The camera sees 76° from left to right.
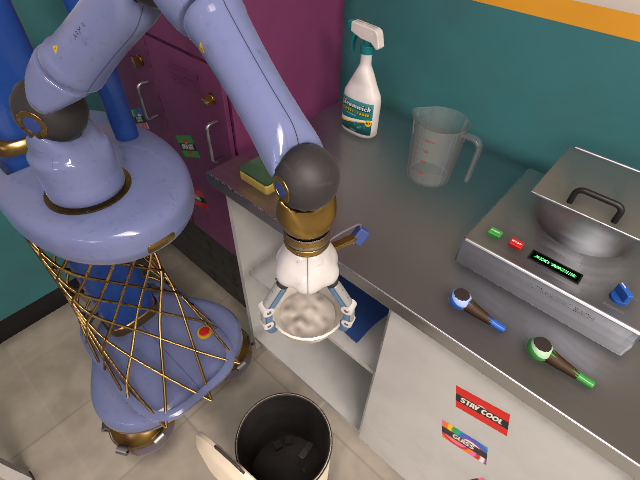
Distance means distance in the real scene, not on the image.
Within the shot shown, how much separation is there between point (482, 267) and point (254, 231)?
67.1 cm

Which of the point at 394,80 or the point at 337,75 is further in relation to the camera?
the point at 337,75

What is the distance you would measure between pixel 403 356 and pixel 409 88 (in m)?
0.716

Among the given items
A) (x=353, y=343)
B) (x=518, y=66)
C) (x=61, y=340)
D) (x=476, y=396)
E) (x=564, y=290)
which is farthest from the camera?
(x=61, y=340)

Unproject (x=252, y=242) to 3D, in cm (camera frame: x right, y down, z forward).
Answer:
(-20.1, 0.7, 122.1)

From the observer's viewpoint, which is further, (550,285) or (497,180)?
(497,180)

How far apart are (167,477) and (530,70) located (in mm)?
1507

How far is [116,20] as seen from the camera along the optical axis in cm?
51.8

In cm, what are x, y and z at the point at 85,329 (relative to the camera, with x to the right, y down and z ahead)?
(-70.9, 27.0, 123.9)

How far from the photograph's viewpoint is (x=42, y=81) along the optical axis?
1.966 ft

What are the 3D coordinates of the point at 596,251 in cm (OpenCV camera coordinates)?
(47.5, 2.0, 70.5)

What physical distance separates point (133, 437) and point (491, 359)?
42.15 inches

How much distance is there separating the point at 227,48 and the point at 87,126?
0.443 metres

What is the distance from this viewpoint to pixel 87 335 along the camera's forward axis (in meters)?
1.253

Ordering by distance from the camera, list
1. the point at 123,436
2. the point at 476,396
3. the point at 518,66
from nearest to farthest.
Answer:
1. the point at 476,396
2. the point at 518,66
3. the point at 123,436

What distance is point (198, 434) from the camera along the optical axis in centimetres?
85.8

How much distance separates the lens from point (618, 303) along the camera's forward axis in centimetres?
64.0

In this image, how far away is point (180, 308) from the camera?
128.7 centimetres

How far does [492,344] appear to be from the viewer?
66.8cm

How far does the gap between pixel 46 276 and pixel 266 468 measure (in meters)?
1.111

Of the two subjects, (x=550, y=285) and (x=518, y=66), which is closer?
(x=550, y=285)

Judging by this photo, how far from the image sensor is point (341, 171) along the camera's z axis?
3.235 feet

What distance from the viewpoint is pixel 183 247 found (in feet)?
6.168
